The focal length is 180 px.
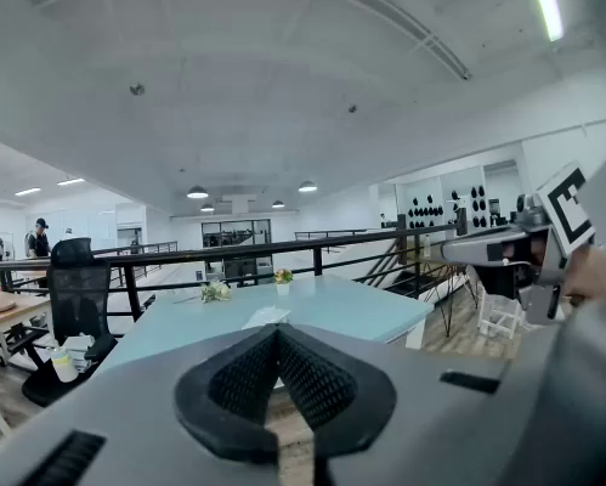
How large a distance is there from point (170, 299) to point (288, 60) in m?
3.178

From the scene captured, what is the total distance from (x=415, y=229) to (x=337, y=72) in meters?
2.592

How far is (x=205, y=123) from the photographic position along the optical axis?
9.321 feet

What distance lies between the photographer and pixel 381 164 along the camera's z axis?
3.884 metres

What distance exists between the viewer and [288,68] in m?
2.069

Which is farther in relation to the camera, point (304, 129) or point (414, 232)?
point (304, 129)

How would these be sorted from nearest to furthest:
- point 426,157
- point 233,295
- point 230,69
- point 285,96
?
point 233,295 → point 230,69 → point 285,96 → point 426,157

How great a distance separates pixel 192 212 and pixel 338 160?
17.621 ft

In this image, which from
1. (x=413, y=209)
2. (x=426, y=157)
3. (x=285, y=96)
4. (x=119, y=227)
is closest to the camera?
(x=285, y=96)

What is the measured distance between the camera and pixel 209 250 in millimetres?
1127

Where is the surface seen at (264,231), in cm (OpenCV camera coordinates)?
(-156.8, -46.2, 730.4)

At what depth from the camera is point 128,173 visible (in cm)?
254.1

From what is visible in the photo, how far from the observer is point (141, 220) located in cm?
399.5

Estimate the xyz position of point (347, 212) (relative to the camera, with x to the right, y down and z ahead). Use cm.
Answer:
(140.7, -94.9, 565.3)

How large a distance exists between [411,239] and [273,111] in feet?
13.709

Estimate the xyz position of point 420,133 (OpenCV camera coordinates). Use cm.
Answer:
(230.9, -202.3, 292.0)

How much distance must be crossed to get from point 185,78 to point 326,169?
14.218ft

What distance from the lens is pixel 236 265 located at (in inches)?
303.36

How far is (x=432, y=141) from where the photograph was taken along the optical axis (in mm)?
2811

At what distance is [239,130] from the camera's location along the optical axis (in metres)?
3.338

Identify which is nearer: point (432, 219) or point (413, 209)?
point (432, 219)

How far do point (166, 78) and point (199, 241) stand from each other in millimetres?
5681

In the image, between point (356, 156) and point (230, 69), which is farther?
point (356, 156)
